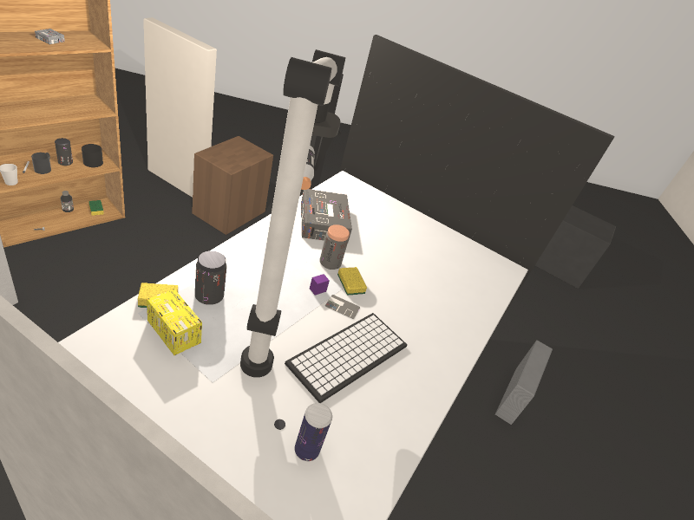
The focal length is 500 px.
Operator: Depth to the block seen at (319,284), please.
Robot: 1.35 meters.
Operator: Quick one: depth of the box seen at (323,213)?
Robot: 1.57 meters.
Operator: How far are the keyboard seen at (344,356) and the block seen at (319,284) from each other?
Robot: 0.23 meters.
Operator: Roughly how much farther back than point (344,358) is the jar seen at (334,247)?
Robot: 0.20 meters.
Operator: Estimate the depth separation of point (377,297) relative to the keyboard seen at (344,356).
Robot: 0.21 meters.
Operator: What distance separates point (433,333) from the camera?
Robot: 1.37 meters.
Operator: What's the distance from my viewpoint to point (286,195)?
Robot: 0.84 meters.
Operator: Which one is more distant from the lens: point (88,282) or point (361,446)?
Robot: Point (88,282).
